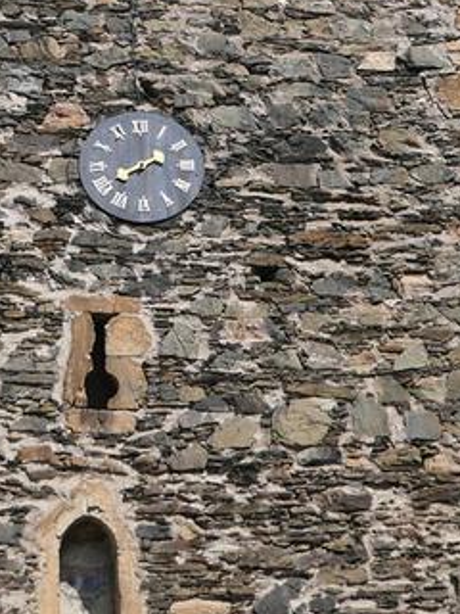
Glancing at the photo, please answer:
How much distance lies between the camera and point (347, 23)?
8447 millimetres

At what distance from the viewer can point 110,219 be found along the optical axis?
7804mm

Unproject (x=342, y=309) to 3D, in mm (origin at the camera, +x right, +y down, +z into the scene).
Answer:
(509, 13, 7752)

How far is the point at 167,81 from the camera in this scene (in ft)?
26.8

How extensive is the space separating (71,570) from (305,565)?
38.8 inches

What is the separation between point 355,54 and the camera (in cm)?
837

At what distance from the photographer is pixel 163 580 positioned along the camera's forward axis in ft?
23.3

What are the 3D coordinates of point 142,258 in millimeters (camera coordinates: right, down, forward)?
(-398, -223, 7745)

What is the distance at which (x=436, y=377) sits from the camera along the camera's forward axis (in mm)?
7675

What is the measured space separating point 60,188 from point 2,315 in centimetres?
70

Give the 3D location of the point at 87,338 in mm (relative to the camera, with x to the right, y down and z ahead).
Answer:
(-633, 140, 7515)

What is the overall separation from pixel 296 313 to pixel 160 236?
0.72 m

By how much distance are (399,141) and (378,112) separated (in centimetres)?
19

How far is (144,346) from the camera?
24.8ft

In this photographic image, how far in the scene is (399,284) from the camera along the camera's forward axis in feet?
25.8

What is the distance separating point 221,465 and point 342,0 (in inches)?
101

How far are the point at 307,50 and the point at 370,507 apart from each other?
2347 mm

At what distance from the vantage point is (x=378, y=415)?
7.54 metres
